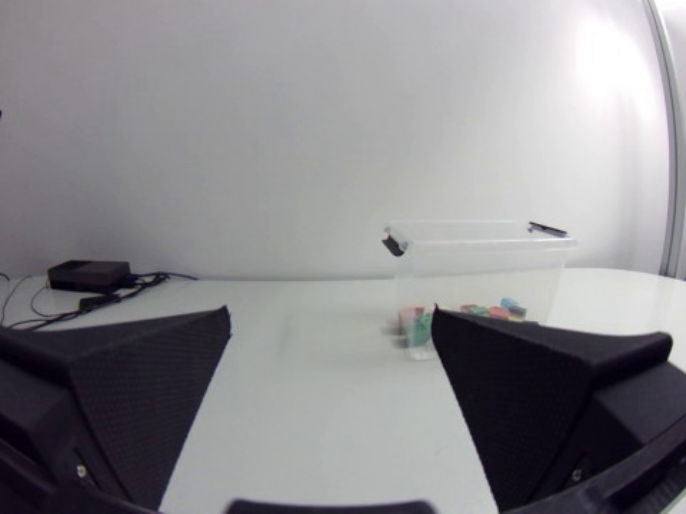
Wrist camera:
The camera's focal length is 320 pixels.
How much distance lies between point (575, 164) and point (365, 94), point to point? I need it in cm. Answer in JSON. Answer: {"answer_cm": 68.6}
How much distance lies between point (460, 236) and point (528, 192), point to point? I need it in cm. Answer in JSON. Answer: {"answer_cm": 42.4}
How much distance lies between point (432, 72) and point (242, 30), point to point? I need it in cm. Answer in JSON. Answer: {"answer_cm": 50.1}
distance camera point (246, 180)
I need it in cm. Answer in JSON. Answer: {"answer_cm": 75.3}
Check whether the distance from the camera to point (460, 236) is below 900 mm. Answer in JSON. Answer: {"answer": true}
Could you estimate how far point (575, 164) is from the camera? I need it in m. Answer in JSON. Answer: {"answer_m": 0.790}
